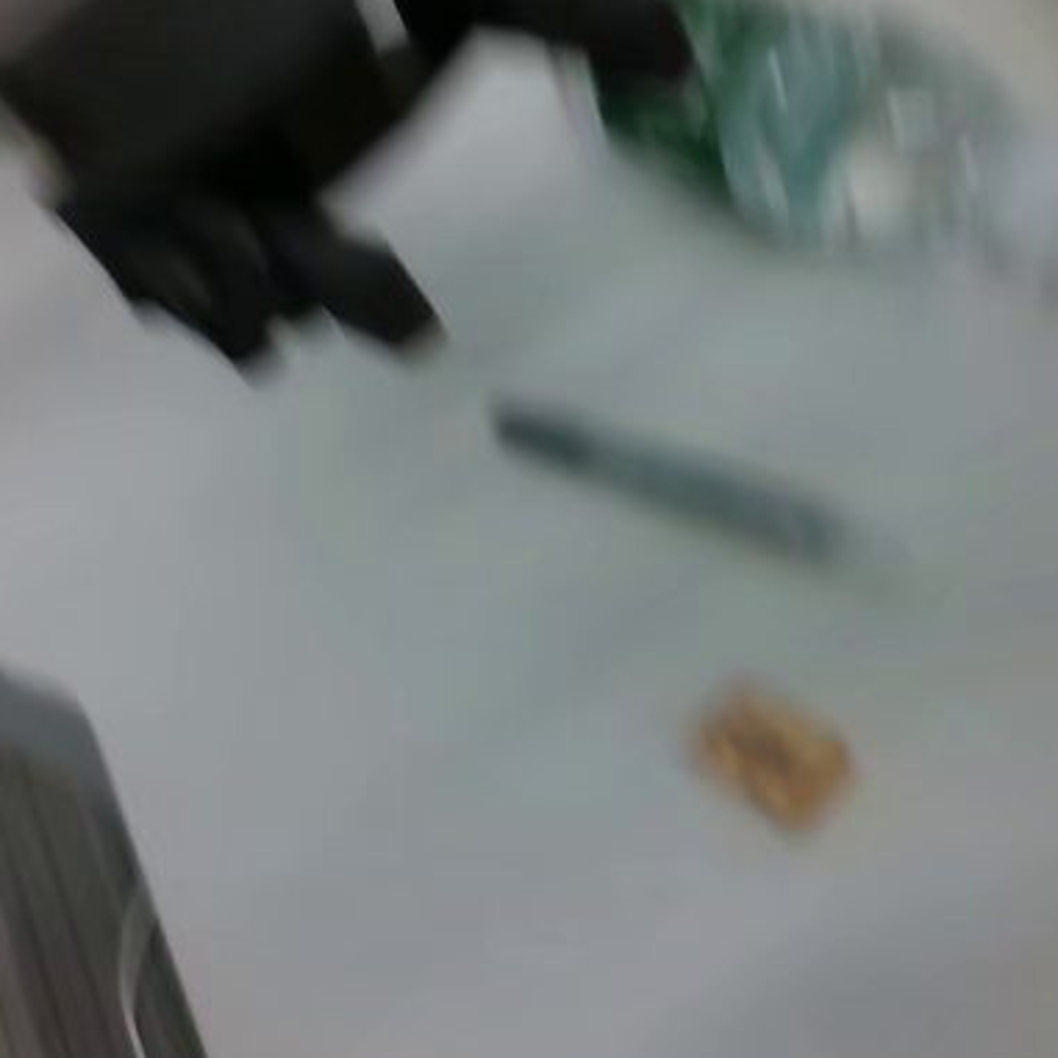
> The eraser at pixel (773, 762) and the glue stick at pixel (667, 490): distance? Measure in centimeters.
~8.9 cm
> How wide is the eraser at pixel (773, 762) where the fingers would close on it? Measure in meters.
~0.023 m
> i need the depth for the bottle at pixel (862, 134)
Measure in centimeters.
~38.9 cm
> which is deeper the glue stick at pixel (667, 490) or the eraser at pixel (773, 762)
The glue stick
